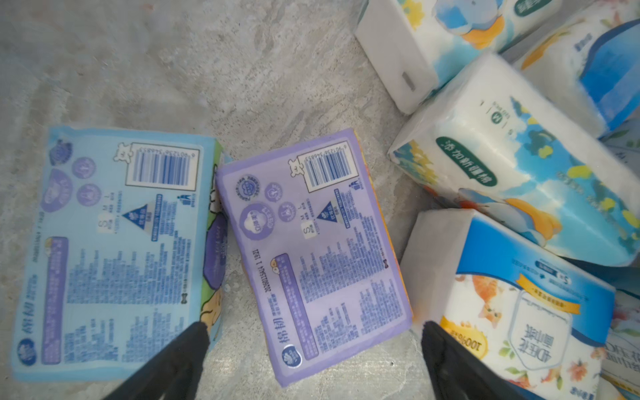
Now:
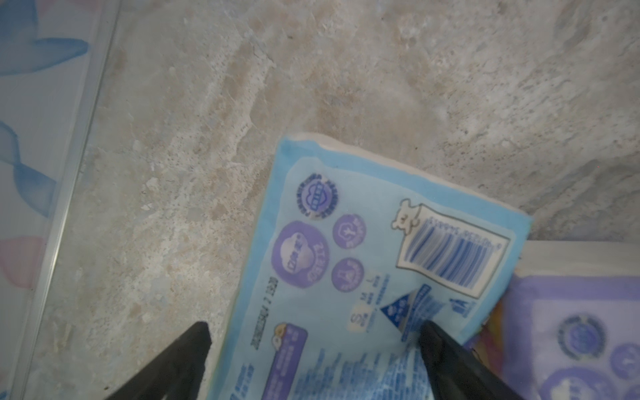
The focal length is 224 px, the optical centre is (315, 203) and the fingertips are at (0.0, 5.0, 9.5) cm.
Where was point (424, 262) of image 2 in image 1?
[148, 178]
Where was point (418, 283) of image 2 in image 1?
[153, 195]
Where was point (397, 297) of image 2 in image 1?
[136, 207]
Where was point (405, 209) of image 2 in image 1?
[122, 148]
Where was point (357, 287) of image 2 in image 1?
[98, 202]
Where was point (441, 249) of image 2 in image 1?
[154, 166]
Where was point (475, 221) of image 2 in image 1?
[172, 144]
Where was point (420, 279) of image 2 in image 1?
[152, 192]
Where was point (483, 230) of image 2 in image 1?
[180, 148]
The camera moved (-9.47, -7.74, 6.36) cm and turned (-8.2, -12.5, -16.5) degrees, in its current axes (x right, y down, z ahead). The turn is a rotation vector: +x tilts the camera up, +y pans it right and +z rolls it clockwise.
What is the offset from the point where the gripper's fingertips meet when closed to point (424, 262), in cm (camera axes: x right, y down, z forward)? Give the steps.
Match in image 1: (148, 178)
Lens distortion: small
Corrected for the turn = (148, 178) rotated by (8.2, 12.5, 16.5) degrees = (226, 114)
Shift in x = 226 - 424 = -198 px
Pixels from centre = 226 - 315 = -89 px
Depth = (focal length * move right - pixels from centre * move ahead) / shift = (224 * (-9.47) - (-89) * 6.36) / (-198) = (-2121.28 - (-566.04)) / (-198) = -1555.24 / (-198) = 7.9 cm
Right of the camera: about 3.8 cm
Down from the camera: about 1.9 cm
Offset = (right, down, depth) - fingertips = (3.8, 1.9, 7.9) - (0.0, 5.0, 9.5) = (3.8, -3.1, -1.6) cm
Between the fingers? no
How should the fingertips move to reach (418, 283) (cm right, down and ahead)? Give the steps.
Match in image 1: (153, 195)
Lens distortion: small
Corrected for the turn = (153, 195) rotated by (8.2, 12.5, 16.5) degrees = (227, 130)
Shift in x = 227 - 418 = -191 px
Pixels from centre = 227 - 315 = -88 px
Depth = (focal length * move right - pixels from centre * move ahead) / shift = (224 * (-9.47) - (-88) * 6.36) / (-191) = (-2121.28 - (-559.68)) / (-191) = -1561.6 / (-191) = 8.2 cm
Right of the camera: about 3.8 cm
Down from the camera: about 2.7 cm
Offset = (right, down, depth) - fingertips = (3.8, 2.7, 8.2) - (0.0, 5.0, 9.5) = (3.8, -2.3, -1.3) cm
Between the fingers? no
